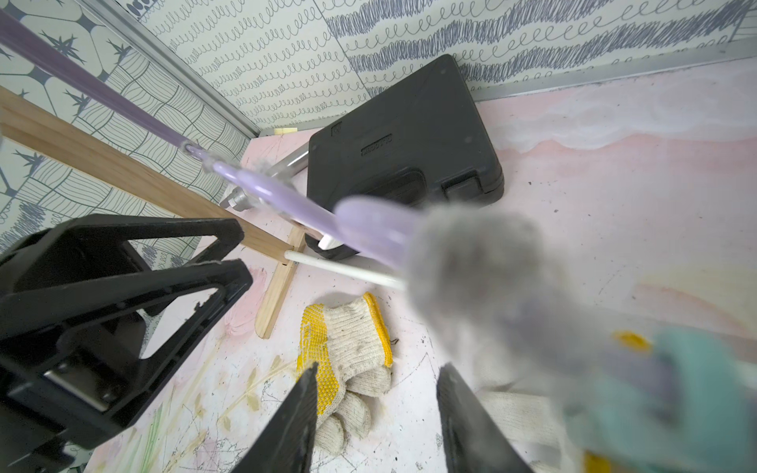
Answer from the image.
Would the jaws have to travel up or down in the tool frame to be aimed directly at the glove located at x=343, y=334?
Down.
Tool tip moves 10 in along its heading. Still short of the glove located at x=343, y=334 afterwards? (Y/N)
N.
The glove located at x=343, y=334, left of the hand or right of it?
Left.
